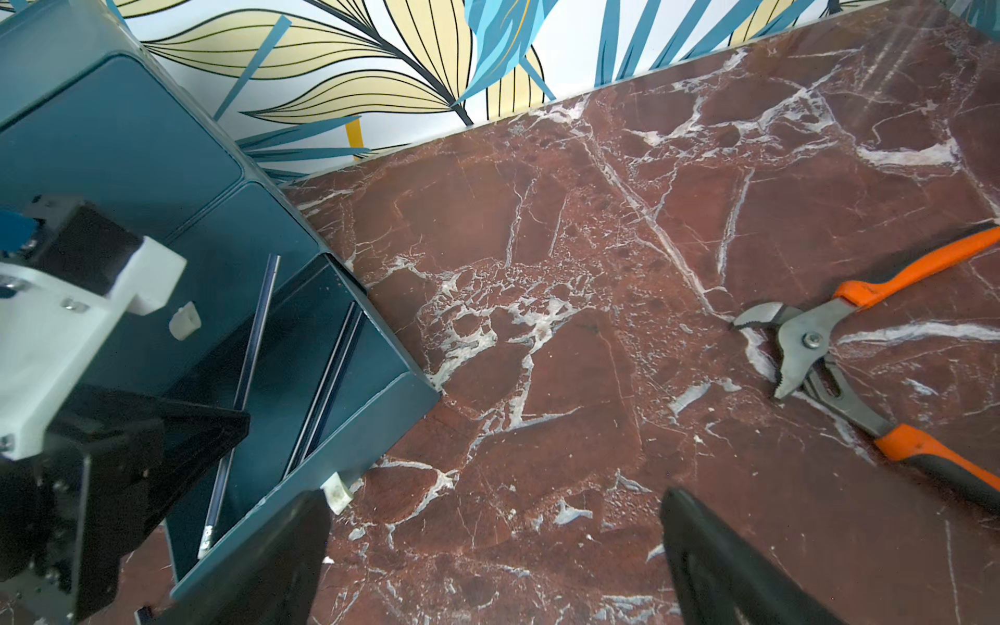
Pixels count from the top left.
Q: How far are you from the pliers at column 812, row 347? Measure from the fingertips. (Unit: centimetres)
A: It's 25.5cm.
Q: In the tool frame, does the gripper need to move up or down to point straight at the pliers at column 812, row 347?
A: It's down.
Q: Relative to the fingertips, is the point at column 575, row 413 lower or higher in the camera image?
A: The point at column 575, row 413 is higher in the camera image.
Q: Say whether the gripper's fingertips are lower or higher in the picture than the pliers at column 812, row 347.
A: The gripper's fingertips are lower in the picture.
